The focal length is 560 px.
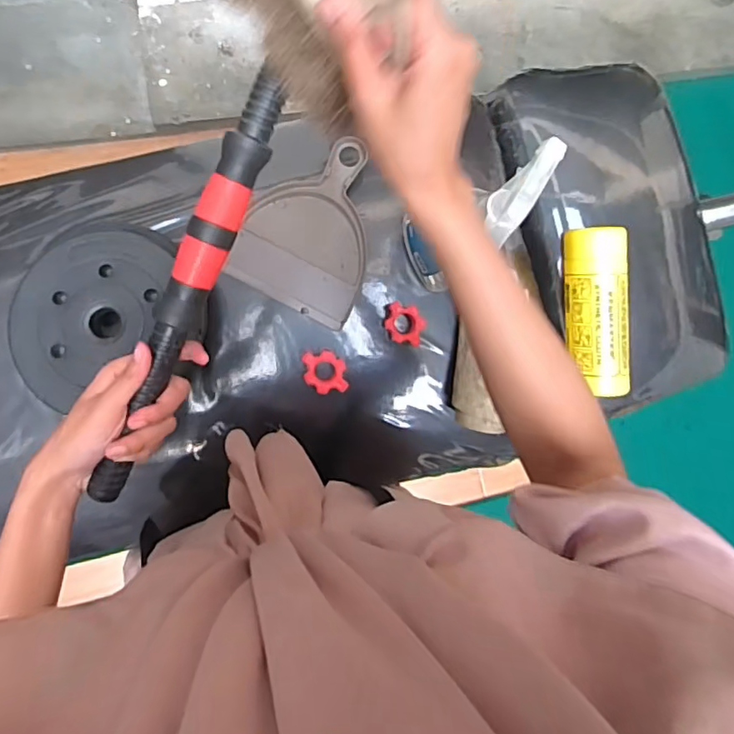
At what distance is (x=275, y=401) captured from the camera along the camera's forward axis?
63.3 centimetres

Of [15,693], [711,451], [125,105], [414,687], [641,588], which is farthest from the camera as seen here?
[711,451]

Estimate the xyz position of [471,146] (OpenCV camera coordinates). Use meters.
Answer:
(0.135, -0.290, 0.697)

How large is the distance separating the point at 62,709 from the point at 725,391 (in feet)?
5.534

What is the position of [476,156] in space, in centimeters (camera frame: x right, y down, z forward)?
(14.0, -27.5, 69.4)

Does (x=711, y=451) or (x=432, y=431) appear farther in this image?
(x=711, y=451)

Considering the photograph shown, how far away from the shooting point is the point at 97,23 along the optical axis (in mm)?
1116

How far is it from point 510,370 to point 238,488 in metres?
0.261

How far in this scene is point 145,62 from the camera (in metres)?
1.121

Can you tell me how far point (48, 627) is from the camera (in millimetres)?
280

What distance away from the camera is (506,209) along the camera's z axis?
41.9 cm

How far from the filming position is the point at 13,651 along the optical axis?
260mm

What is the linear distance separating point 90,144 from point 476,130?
92.6 cm

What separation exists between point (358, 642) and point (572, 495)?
165 millimetres

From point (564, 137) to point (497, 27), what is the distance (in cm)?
76.5

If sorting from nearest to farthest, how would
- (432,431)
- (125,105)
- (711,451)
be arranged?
1. (432,431)
2. (125,105)
3. (711,451)

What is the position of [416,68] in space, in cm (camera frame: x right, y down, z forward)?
(2.5, -15.1, 26.2)

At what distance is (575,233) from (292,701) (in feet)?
1.875

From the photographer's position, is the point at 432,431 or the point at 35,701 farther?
the point at 432,431

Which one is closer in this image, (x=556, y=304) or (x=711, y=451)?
(x=556, y=304)

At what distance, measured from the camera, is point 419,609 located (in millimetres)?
256

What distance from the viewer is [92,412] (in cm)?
35.1

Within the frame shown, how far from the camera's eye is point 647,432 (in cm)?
169.9
